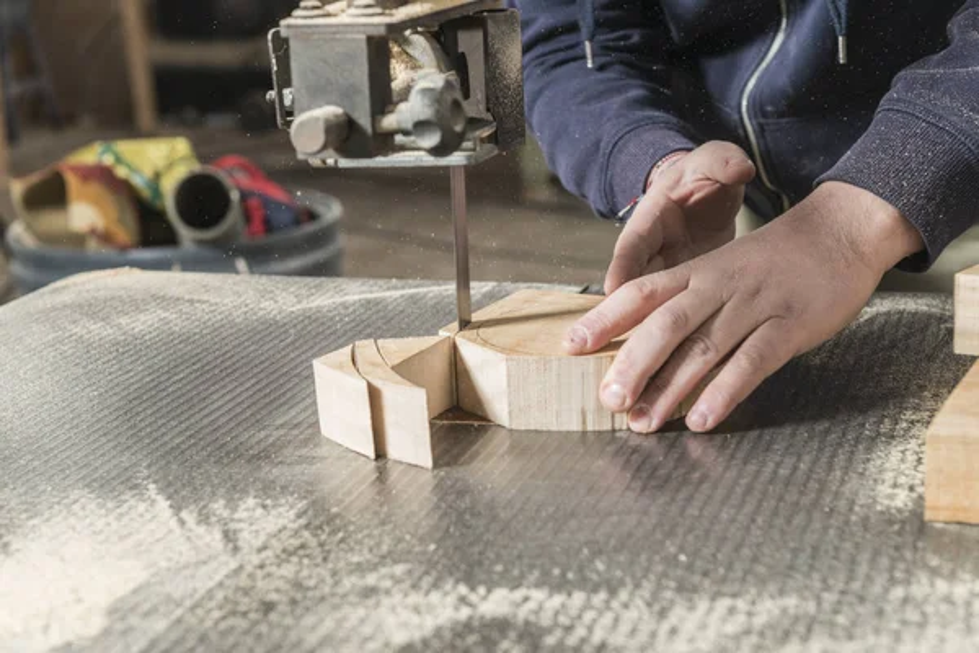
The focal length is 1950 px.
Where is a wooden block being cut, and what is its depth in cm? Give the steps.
Location: (534, 366)
Endpoints: (446, 327), (681, 415)
Span in the image = sqrt((681 - 446)**2 + (415 - 327)**2) = 251 px
Physical span ~ 13.0 cm
Depth = focal length * physical span / span in the image = 1950 * 13.0 / 251 = 101.0 cm
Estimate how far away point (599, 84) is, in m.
1.313
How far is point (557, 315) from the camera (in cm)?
106.9
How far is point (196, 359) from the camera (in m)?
1.145
